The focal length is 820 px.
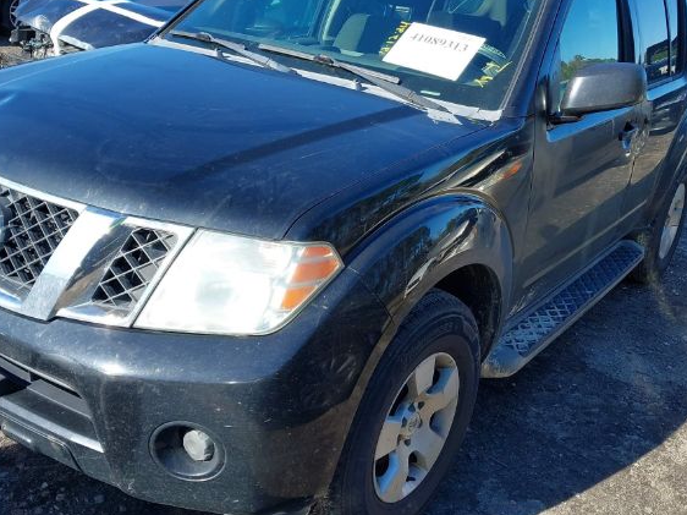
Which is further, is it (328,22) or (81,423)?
(328,22)

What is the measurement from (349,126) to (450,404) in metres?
0.97

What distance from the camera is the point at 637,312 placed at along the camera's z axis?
16.0 feet

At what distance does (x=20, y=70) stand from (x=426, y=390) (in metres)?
1.86

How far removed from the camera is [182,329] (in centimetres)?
201

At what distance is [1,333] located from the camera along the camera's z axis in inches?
83.2

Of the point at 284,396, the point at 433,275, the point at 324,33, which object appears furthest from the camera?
the point at 324,33

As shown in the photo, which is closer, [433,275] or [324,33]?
[433,275]

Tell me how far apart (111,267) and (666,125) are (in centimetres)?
331

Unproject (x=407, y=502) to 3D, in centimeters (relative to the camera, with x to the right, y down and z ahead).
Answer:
(20, 78, 266)

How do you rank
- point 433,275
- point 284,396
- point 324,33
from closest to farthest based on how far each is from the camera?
point 284,396 < point 433,275 < point 324,33

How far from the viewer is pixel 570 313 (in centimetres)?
367

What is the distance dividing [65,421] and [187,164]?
741 millimetres

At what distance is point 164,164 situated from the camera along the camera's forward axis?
2.18 m

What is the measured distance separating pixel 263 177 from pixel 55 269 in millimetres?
579

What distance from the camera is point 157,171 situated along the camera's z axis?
2.14 metres

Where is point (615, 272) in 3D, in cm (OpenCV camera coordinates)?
(140, 7, 425)

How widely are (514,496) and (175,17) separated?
2.53 metres

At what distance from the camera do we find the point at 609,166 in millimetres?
3656

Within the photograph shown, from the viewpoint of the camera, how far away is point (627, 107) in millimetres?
3685

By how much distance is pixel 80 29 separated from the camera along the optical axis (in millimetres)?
6299

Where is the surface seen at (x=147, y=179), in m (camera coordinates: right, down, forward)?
(-0.51, -0.20, 2.11)
